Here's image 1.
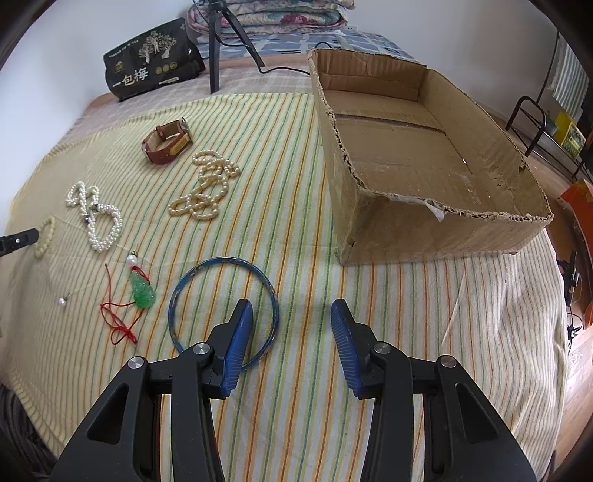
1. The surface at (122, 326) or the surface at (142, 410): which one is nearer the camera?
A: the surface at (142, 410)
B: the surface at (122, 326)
A
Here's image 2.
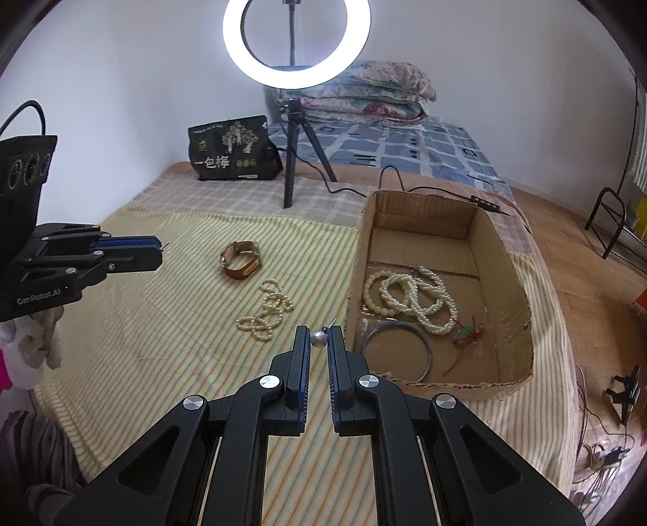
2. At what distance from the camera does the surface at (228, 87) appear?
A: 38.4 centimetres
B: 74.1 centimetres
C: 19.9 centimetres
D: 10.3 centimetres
B
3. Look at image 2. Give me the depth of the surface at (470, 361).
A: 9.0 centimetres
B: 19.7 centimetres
B
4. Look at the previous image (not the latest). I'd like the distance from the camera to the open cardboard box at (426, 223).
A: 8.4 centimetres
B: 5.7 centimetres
A
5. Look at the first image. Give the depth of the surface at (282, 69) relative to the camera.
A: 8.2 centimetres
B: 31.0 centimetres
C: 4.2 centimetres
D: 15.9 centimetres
B
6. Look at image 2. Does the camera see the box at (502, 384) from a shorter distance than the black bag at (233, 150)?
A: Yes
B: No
A
